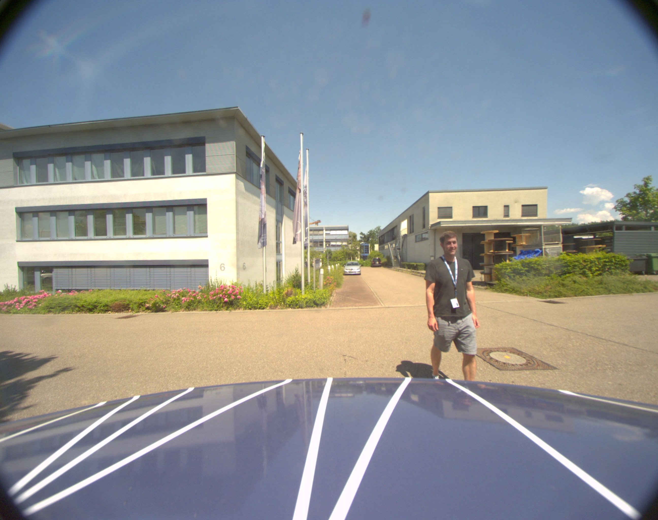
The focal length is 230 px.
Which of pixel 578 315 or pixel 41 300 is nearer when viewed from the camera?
pixel 578 315

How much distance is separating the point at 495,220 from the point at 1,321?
107 ft

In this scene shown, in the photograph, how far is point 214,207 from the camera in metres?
11.9

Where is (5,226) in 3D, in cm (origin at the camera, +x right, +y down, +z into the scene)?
(-1938, -215, 1379)

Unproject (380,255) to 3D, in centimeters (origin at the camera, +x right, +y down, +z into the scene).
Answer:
(1174, -157, 5446)

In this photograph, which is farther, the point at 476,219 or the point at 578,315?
the point at 476,219

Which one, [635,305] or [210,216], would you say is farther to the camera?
[210,216]

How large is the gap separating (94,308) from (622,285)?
2015 centimetres

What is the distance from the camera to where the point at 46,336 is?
20.9 feet

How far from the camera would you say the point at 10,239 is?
45.2 feet

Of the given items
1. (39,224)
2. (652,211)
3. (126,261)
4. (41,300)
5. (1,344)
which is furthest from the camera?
(652,211)

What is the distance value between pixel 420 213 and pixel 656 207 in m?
18.8

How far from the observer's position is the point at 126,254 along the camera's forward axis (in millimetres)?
12766

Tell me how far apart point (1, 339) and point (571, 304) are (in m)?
16.8

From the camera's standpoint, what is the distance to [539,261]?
990 cm

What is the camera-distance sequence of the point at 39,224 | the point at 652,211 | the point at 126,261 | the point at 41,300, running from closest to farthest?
the point at 41,300
the point at 126,261
the point at 39,224
the point at 652,211

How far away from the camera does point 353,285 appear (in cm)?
1505

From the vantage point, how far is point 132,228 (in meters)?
13.0

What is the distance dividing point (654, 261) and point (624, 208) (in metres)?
11.5

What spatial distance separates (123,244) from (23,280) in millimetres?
7469

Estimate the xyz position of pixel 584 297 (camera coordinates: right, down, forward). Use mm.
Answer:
(8969, 1218, 8171)

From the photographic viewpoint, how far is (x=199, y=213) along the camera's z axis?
12.3 m

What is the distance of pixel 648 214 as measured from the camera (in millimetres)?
19517
